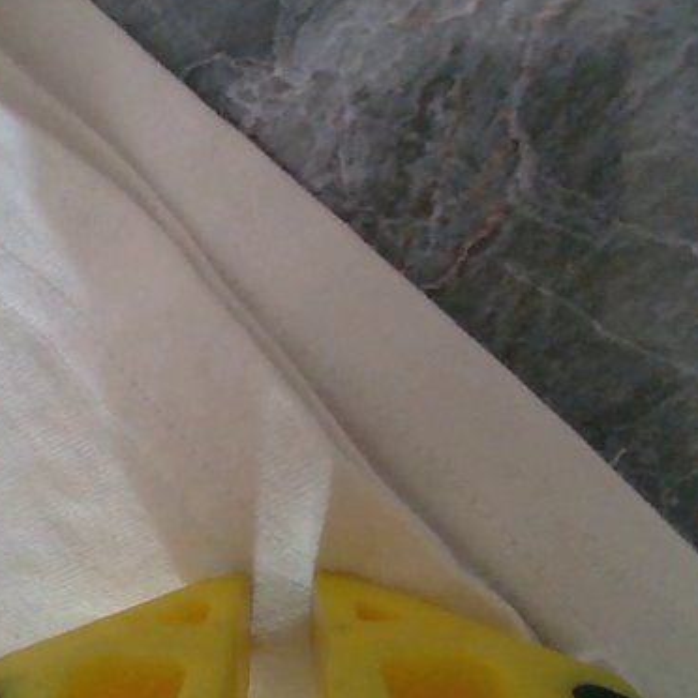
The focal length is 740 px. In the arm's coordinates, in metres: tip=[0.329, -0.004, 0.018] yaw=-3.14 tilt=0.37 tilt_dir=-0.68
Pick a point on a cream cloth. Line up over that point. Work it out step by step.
Cream cloth: pixel (30, 364)
Spot straight below the gripper: (284, 607)
Error right in the picture ≈ -0.031 m
Error up in the picture ≈ 0.030 m
Picture right, in the arm's axes = (cos(yaw), sin(yaw)) = (cos(-3.14), sin(-3.14)) = (-1.000, -0.002)
Picture up, in the arm's axes = (-sin(yaw), cos(yaw)) = (0.002, -1.000)
Move = error right × picture right + error up × picture up = -0.031 × (-1.000, -0.002) + 0.030 × (0.002, -1.000) = (0.031, -0.030) m
Target = tip + move = (0.329, -0.004) + (0.031, -0.030) = (0.360, -0.034) m
Length of the move = √(0.031² + (-0.030)²) = 0.043 m
Lined up already (within 0.02 m)? 0.043 ≥ 0.02, so no
